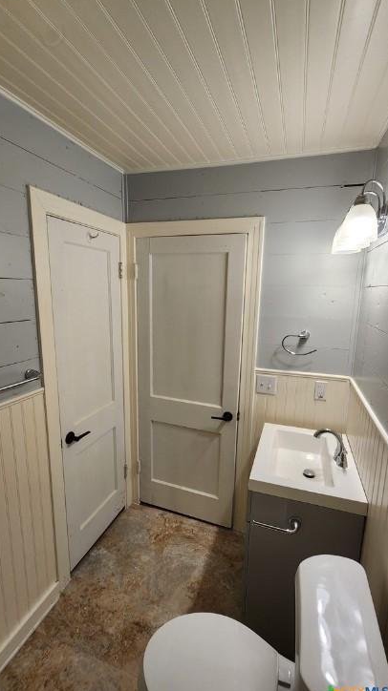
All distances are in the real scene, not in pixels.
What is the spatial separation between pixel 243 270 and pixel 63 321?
1.02m

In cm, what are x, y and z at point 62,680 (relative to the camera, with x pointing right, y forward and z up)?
(-55, 128, -140)

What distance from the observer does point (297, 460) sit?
1.69 metres

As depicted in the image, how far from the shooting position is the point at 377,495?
1.06m

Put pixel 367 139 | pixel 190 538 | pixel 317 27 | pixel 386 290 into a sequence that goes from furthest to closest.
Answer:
pixel 190 538, pixel 367 139, pixel 386 290, pixel 317 27

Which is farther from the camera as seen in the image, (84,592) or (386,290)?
(84,592)

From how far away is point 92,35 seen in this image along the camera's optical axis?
2.90 ft

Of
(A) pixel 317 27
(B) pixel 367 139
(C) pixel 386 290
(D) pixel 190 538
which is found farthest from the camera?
(D) pixel 190 538

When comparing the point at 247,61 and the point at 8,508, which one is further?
the point at 8,508

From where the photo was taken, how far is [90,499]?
73.1 inches

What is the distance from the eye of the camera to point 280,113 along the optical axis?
1.26 metres

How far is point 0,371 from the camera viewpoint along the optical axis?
1.22m

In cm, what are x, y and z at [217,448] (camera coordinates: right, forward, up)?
(16, 204, -68)

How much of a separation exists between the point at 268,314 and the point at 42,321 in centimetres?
120

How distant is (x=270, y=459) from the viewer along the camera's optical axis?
4.99 ft

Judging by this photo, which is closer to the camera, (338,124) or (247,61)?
(247,61)

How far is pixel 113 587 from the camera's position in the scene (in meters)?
1.68

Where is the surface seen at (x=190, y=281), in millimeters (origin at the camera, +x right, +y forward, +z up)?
(-20, 1890, 399)

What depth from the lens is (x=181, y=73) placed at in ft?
3.40

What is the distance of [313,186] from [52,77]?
50.1 inches

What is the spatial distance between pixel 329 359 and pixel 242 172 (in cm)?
118

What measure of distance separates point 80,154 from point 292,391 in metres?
1.74

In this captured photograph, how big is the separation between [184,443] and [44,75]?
6.54ft
